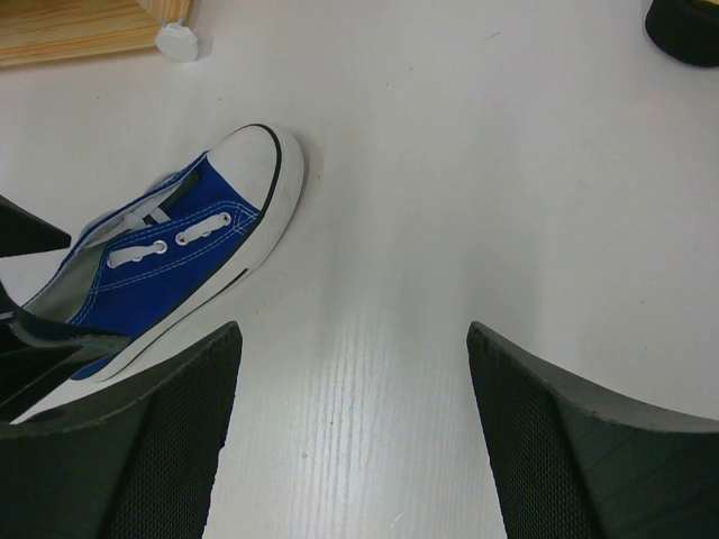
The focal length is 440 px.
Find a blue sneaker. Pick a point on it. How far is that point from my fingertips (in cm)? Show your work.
Where the fingertips would meet: at (351, 332), depth ≈ 14.9 cm
Blue sneaker: at (151, 261), depth ≈ 30.0 cm
Ahead = object depth - fingertip depth = 30.0 - 14.9 = 15.1 cm
Right of the fingertips ≈ -13.9 cm
Down from the fingertips ≈ -2.7 cm
Total distance = √(ahead² + right² + down²) = √(15.1² + (-13.9)² + (-2.7)²) = 20.7 cm
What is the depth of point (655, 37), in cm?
27.6
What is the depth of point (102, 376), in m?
0.344
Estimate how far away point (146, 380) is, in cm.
9.6
